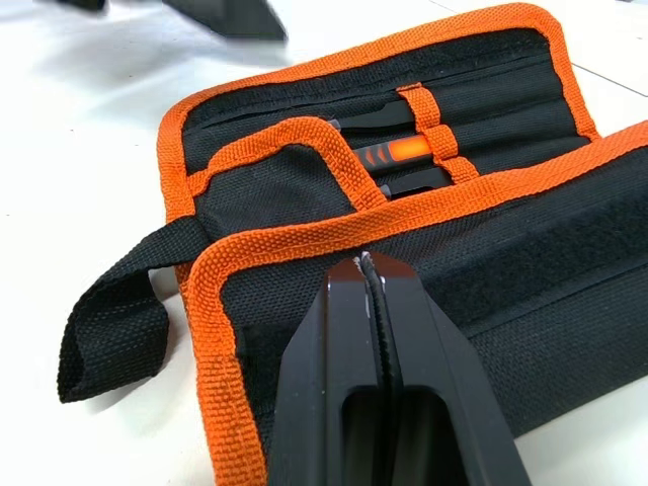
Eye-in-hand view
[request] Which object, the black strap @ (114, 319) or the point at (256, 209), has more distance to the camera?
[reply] The point at (256, 209)
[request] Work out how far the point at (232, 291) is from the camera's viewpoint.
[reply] 109 millimetres
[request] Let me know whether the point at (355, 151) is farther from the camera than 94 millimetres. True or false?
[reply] True
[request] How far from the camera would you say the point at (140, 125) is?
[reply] 159 millimetres
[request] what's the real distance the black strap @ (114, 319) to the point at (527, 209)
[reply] 125 millimetres
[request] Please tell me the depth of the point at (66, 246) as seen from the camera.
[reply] 123 millimetres
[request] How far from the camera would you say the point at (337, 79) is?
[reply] 168 millimetres
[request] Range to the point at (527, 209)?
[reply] 124 millimetres
